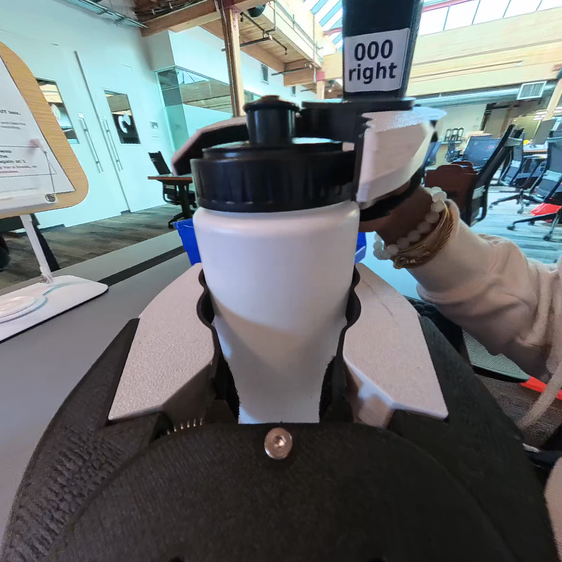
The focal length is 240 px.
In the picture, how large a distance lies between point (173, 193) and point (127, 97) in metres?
2.622

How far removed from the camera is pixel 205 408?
7.1 cm

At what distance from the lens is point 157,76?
4.674 metres

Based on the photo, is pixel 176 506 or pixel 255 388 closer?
pixel 176 506

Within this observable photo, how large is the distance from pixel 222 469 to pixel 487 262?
250 mm

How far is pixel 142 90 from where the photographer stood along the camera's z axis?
448.4cm

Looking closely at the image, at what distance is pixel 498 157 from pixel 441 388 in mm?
2279

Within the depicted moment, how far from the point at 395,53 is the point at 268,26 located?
672.8 centimetres

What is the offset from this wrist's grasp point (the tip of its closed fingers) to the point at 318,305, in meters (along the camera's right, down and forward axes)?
(0.015, 0.019, -0.053)

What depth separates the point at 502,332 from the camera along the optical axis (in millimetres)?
220

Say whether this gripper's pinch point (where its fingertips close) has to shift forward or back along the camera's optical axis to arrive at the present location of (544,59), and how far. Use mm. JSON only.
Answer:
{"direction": "forward", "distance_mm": 4261}

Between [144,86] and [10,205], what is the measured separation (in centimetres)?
594.3

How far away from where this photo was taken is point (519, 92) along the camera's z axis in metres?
4.806

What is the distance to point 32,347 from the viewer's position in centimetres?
30.1

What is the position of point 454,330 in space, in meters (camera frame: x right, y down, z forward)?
(0.187, 0.053, 0.253)

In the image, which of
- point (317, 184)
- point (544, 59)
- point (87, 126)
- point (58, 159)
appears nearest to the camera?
point (317, 184)

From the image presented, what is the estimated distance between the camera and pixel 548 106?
4.640 m

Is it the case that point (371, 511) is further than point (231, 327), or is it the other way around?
point (231, 327)

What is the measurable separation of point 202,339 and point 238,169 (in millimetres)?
55

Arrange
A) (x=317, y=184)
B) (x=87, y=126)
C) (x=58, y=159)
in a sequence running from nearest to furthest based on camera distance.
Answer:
(x=317, y=184)
(x=58, y=159)
(x=87, y=126)

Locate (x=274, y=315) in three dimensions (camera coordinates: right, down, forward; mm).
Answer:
(-2, 13, 89)

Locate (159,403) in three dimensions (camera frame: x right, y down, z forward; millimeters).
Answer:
(-31, 31, 60)

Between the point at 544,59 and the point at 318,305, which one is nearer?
the point at 318,305

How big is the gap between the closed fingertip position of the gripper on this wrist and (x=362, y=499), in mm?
114

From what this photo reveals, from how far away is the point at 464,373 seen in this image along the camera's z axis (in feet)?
0.220

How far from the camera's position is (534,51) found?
4400 mm

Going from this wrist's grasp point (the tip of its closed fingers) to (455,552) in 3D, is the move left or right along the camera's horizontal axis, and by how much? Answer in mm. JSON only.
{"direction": "right", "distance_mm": 28}
